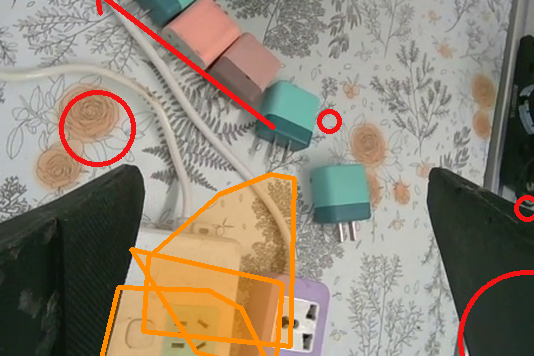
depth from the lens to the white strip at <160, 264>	28.7 centimeters.
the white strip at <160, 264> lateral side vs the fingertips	Left.
